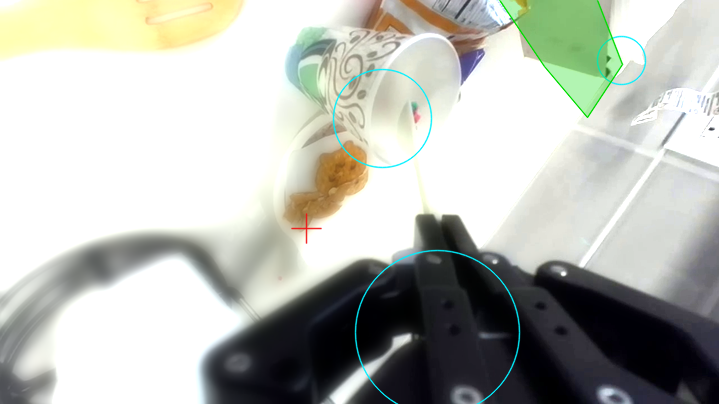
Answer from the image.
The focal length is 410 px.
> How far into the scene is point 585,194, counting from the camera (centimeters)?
47.1cm
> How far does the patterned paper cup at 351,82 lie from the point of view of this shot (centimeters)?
25.1cm
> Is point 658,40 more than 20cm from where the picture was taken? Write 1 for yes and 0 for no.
1
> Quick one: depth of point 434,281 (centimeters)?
11.6cm
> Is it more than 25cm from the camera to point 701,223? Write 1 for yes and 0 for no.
1
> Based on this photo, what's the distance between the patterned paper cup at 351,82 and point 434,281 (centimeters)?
16.8cm
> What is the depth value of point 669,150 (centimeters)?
45.0cm
